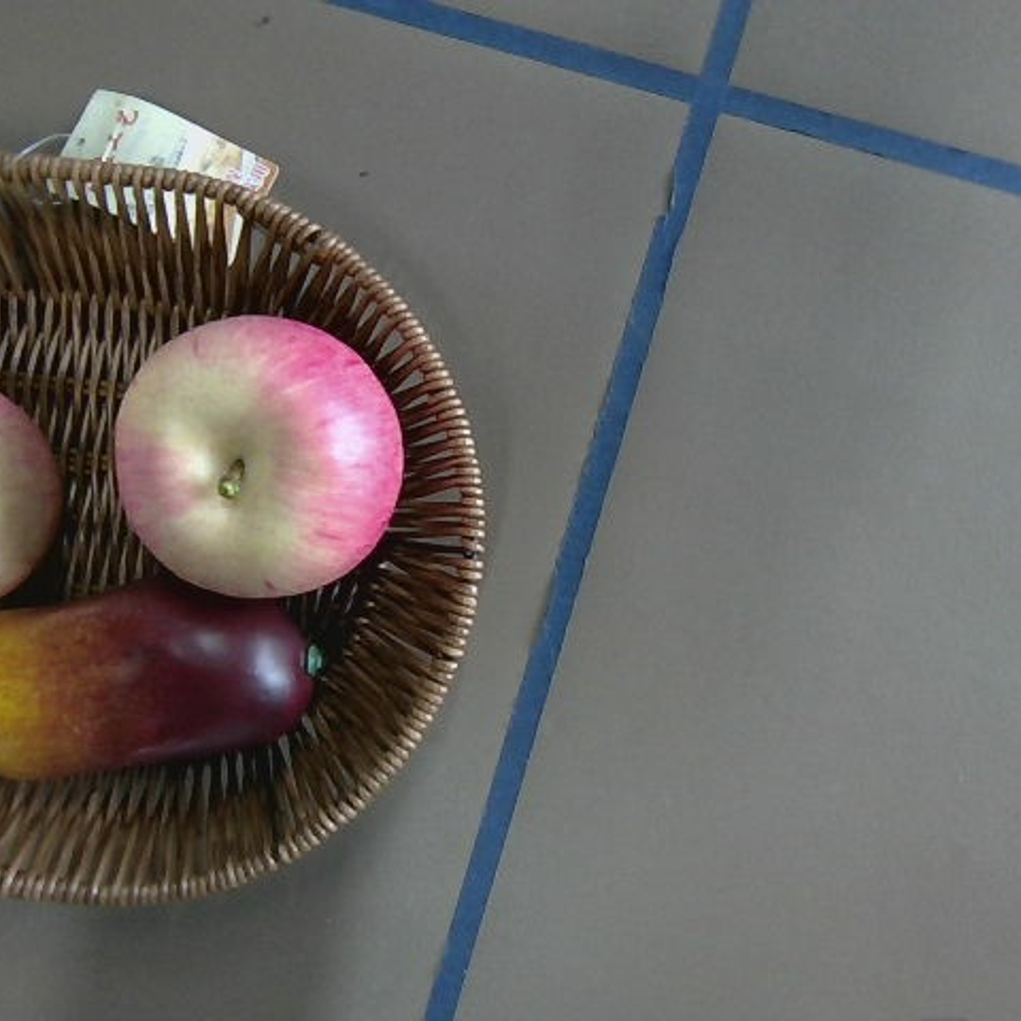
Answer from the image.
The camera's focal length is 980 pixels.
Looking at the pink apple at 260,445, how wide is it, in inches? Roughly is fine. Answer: 3 in
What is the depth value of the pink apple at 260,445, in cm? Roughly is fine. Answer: 26 cm
